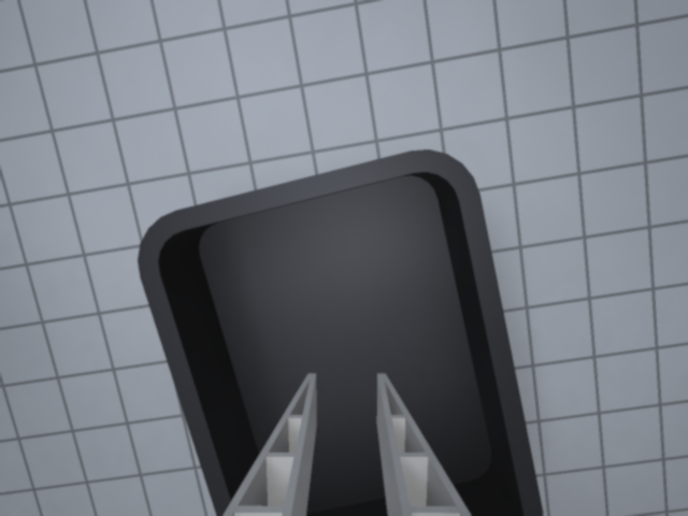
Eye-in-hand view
Input: Give the depth of the tray at (x=344, y=325) relative to the camera. Report lengths in cm.
Output: 21.0 cm
Input: What's the camera's distance to the surface at (x=67, y=485) (cm)?
Output: 23.1 cm
Input: I'd like the distance from the camera to the surface at (x=504, y=184). Report lengths in cm.
Output: 20.0 cm
Input: Could you estimate how far the surface at (x=430, y=83) is from the camera (cm)?
Output: 19.4 cm
Input: Please tell me the depth of the surface at (x=441, y=278) as seen from the camera. Report lengths in cm.
Output: 20.5 cm
Input: Estimate the true distance between the surface at (x=430, y=83) and the tray at (x=344, y=325). Report lengths in cm.
Output: 11.8 cm
Input: how far away is the surface at (x=362, y=343) from the camera in this shot
Report lengths in cm.
Output: 21.1 cm
